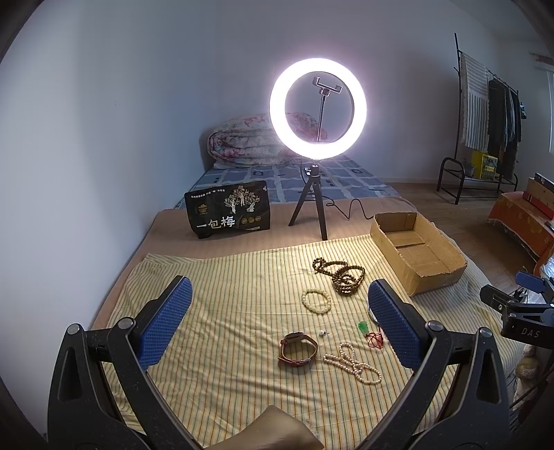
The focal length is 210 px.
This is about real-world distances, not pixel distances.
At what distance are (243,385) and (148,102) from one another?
2.759 feet

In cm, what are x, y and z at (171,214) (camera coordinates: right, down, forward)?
(-37.9, -1.4, 70.3)

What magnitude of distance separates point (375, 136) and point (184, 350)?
2.035 meters

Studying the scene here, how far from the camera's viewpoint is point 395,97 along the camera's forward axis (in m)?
1.518

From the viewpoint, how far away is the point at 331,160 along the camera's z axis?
1462 mm

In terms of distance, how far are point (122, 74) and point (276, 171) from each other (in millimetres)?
933

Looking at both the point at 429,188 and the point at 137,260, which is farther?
the point at 429,188

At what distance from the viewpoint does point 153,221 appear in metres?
0.668

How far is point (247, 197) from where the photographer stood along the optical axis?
59.0 centimetres

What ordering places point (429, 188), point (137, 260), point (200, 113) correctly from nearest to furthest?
point (137, 260)
point (200, 113)
point (429, 188)

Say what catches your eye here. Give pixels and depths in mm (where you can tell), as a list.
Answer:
- white pearl necklace (350,359)
- red cord (376,339)
- empty cardboard box (419,252): 475 mm
- yellow striped cloth (225,311): 370 mm
- tripod (315,183): 558 mm
- brown bead necklace (341,273)

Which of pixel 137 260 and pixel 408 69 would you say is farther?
pixel 408 69

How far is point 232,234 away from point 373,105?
173.6 cm

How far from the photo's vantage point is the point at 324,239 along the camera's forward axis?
0.583 m

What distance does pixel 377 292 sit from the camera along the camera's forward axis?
97 millimetres

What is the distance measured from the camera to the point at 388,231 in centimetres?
56.9

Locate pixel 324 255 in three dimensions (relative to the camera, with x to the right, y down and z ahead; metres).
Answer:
(0.115, 0.091, 0.508)

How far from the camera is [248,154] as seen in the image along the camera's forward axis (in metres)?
1.268
